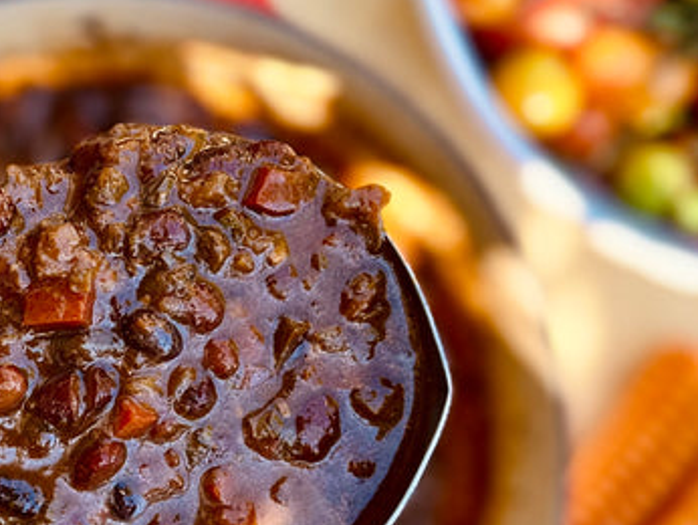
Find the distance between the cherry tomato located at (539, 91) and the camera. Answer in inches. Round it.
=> About 26 inches
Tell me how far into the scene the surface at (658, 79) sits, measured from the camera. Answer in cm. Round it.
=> About 66 centimetres
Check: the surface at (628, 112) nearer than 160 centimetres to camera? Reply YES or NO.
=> YES
